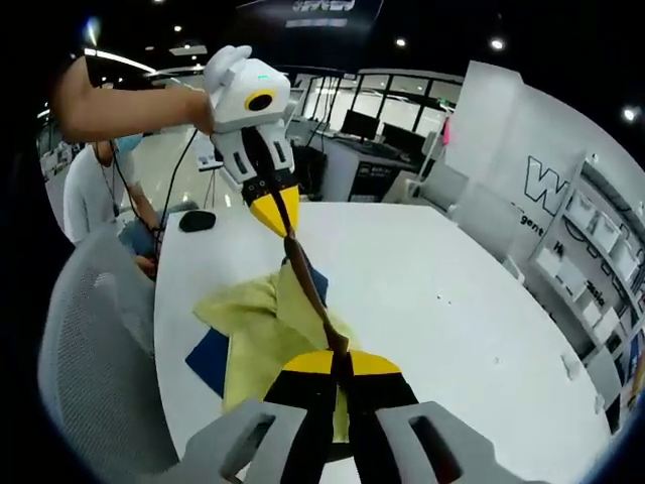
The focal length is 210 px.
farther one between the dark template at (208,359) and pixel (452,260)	Pixel (452,260)
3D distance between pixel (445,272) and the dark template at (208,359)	62.4 cm
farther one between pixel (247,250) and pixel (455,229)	Pixel (455,229)
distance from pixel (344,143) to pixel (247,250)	223.2 cm
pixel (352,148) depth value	211.0 cm
